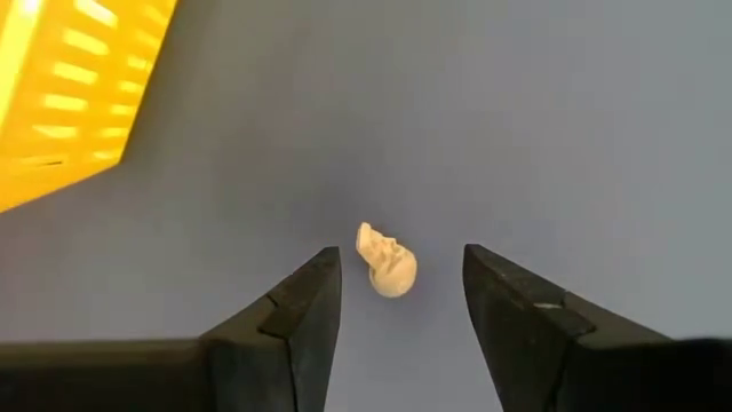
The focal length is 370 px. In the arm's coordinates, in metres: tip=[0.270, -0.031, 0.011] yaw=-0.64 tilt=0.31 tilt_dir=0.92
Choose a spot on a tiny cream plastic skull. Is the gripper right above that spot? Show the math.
Tiny cream plastic skull: pixel (387, 262)
Where the gripper would land: (397, 264)
Gap right in the image ≈ -0.003 m
Gap up in the image ≈ 0.000 m
Image right, in the arm's axes = (cos(yaw), sin(yaw)) = (cos(-0.64), sin(-0.64)) = (0.802, -0.597)
Image up, in the arm's axes = (-sin(yaw), cos(yaw)) = (0.597, 0.802)
Move = gap right × image right + gap up × image up = -0.003 × (0.802, -0.597) + 0.000 × (0.597, 0.802) = (-0.002, 0.002) m
New position = tip + move = (0.270, -0.031) + (-0.002, 0.002) = (0.268, -0.029) m
Length of the move = √((-0.002)² + 0.002²) = 0.003 m
Lined up (within 0.02 m)? 0.003 < 0.02, so yes
